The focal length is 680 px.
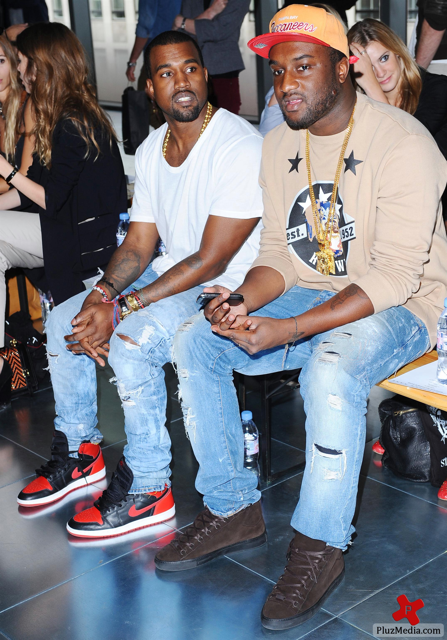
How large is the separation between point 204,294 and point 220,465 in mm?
535

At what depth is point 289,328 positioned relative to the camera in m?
1.94

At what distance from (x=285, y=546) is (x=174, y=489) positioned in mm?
532

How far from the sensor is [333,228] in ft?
7.00

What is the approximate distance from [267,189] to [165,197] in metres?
0.45

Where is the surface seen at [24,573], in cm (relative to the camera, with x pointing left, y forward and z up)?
(62, 212, -78)

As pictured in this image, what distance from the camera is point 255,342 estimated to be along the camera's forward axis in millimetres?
1909

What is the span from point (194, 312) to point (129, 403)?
371 mm

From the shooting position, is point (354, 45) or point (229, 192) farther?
point (354, 45)

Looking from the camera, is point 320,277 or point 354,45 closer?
point 320,277

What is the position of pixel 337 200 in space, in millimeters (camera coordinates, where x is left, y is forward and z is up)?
(-353, 2121, 371)

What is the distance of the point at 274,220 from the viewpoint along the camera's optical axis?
229 cm

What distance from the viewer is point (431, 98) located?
3086 mm

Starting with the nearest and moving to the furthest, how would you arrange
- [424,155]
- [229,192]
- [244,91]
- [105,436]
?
[424,155] < [229,192] < [105,436] < [244,91]

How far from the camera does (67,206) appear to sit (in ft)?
10.4

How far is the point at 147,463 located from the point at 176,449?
0.56 metres

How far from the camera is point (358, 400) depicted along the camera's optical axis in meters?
1.83

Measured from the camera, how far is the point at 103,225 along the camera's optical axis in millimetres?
3244

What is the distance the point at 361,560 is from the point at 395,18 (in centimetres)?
475

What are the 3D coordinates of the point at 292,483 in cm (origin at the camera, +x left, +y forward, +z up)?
(-25, 251, -60)

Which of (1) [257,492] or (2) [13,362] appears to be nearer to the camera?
(1) [257,492]

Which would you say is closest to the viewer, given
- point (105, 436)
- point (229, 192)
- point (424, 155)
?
point (424, 155)

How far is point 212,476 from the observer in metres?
2.12
